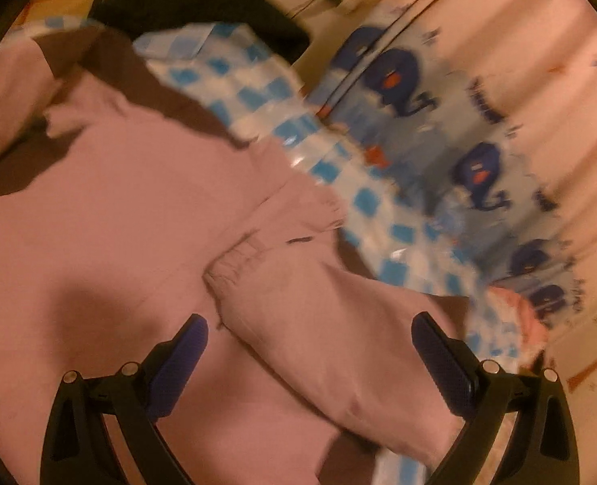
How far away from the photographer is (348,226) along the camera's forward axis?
0.451m

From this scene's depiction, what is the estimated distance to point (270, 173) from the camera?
34.8 centimetres

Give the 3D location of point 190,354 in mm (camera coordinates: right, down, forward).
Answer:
(-46, 47, 91)

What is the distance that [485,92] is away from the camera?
0.504 metres

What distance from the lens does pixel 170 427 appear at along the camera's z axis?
11.8 centimetres

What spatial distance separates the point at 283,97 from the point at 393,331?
0.515 m

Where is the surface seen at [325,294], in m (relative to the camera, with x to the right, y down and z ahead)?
(0.028, 0.055, 0.255)

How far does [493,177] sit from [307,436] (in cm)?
83.5

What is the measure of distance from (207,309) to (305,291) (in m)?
0.096

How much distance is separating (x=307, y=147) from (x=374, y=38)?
45.3 cm

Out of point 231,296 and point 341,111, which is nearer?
point 231,296

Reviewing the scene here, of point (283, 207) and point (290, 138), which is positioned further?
point (290, 138)

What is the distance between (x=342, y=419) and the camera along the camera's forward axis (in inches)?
6.84

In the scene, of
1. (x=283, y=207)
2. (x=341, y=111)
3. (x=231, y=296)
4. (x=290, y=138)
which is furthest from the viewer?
(x=341, y=111)

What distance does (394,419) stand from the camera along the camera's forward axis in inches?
6.34

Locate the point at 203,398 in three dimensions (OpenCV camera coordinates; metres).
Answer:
(-0.073, 0.116, 0.150)

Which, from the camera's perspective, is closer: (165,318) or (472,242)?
(165,318)

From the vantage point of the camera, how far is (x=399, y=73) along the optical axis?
0.593 meters

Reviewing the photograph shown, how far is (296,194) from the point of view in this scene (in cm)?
36.2

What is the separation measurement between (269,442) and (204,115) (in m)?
0.415

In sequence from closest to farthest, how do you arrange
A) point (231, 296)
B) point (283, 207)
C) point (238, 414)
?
point (238, 414) → point (231, 296) → point (283, 207)

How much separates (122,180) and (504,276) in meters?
1.218

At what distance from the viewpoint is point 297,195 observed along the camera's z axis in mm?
363
